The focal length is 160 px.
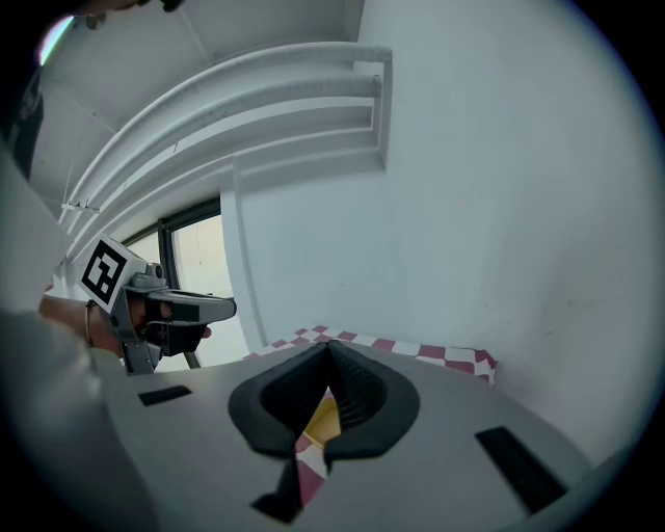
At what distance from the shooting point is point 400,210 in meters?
0.833

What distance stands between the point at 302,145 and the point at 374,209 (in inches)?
24.90

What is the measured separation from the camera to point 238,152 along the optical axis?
0.868 meters

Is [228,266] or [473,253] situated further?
[228,266]

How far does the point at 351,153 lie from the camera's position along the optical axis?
2.970ft

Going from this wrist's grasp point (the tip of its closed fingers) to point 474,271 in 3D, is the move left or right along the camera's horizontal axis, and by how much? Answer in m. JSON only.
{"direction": "right", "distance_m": 0.474}

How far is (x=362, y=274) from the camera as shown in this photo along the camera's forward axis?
916mm

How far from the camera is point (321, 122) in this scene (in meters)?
0.869

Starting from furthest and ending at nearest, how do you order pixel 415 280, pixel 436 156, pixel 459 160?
pixel 415 280 → pixel 436 156 → pixel 459 160

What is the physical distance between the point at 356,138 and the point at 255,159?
2.294ft

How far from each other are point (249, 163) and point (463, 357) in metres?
1.425

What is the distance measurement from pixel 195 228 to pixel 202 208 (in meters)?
0.185

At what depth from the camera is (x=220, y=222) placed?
112.4 cm

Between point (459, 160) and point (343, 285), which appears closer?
point (459, 160)

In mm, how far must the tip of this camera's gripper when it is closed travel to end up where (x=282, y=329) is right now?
921

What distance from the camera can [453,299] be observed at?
1.722 feet

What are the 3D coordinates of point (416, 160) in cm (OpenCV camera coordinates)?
(37.7, -45.3, 58.0)

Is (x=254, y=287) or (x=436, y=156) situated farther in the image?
(x=254, y=287)

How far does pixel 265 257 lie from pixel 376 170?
88.3cm

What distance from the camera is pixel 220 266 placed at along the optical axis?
1.136 m

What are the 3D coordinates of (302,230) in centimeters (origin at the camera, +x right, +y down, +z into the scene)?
(-16.7, -18.6, 89.8)

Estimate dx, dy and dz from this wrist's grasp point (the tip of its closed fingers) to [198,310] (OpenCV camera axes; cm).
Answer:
(-13.2, -0.3, 2.5)

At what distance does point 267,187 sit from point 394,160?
0.768 metres

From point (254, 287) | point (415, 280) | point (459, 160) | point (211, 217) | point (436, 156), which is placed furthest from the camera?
point (211, 217)

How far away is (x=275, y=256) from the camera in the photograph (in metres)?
0.893

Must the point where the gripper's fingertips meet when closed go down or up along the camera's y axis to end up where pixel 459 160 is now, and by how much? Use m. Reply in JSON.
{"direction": "up", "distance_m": 0.375}

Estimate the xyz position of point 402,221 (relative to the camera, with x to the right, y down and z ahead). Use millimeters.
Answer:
(407, -230, 841)
